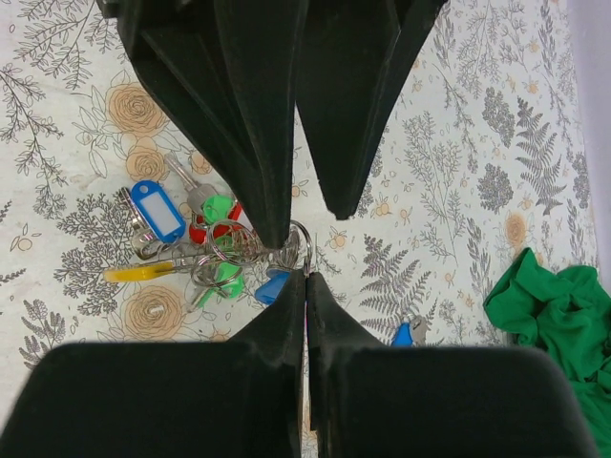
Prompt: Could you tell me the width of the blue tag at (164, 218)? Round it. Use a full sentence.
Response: The breadth of the blue tag at (164, 218) is about 0.02 meters.

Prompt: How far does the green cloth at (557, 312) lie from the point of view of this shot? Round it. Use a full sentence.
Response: The green cloth at (557, 312) lies at roughly 0.42 meters from the camera.

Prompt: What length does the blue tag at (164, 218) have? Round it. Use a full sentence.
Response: The length of the blue tag at (164, 218) is about 0.05 meters.

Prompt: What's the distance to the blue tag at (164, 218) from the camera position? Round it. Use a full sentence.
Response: The range from the camera to the blue tag at (164, 218) is 0.27 meters.

